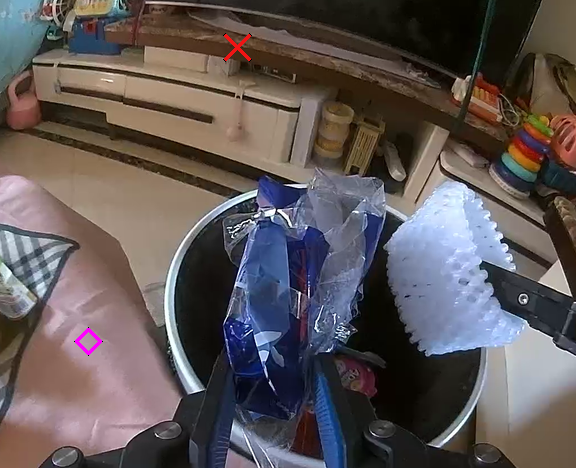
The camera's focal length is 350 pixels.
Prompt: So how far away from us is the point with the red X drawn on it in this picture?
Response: 33.5 inches

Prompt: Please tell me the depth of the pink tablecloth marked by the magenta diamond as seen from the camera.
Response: 6.3 inches

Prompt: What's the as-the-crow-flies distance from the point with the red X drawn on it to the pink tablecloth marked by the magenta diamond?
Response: 35.3 inches

